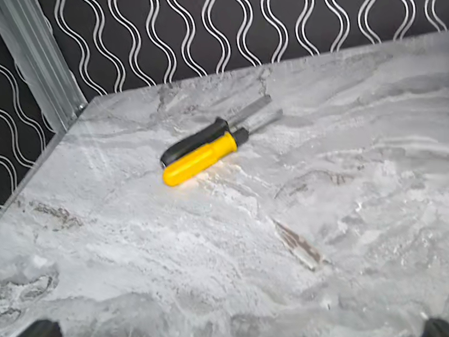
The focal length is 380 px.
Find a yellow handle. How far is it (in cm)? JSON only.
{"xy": [206, 154], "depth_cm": 35.5}
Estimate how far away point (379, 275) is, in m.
0.231
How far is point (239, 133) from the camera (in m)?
0.372
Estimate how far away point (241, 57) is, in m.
0.544
